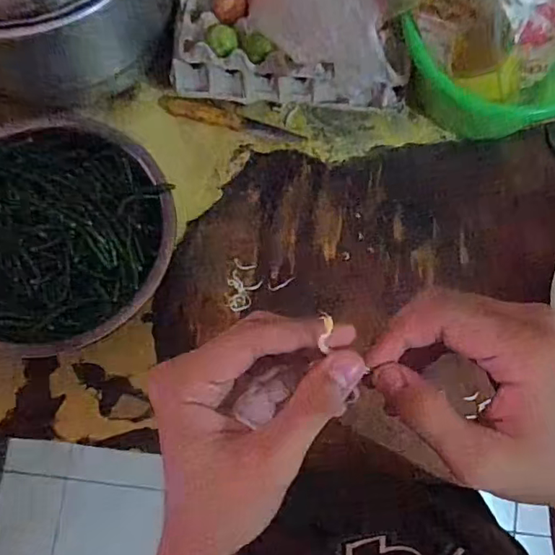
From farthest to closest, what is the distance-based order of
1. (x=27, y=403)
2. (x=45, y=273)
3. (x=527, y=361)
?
(x=27, y=403) → (x=45, y=273) → (x=527, y=361)

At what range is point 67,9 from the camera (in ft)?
2.006

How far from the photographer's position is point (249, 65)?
30.02 inches

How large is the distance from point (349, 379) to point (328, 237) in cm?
55.0

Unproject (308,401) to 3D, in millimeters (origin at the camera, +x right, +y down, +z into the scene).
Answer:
(14, 56, 241)

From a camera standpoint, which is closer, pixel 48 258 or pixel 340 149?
pixel 48 258

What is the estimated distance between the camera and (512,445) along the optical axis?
0.752 ft

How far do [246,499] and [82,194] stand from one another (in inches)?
21.17

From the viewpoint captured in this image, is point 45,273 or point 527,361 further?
point 45,273

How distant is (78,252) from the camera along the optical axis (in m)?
0.673

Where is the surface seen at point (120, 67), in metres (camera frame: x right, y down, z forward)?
(-0.211, -0.282, 0.779)

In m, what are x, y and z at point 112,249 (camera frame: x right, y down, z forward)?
(-0.199, -0.032, 0.680)

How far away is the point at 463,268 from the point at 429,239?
63 mm

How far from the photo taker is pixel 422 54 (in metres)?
0.706

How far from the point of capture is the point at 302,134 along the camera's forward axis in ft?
2.724

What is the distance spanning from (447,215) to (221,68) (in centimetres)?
37.3

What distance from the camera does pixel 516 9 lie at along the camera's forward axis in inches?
29.46

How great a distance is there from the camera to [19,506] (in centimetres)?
145.5

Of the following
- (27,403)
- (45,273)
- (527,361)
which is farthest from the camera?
(27,403)

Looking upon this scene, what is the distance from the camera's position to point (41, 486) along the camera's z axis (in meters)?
1.482

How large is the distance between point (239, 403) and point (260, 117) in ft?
2.057

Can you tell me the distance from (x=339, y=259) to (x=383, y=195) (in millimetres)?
119
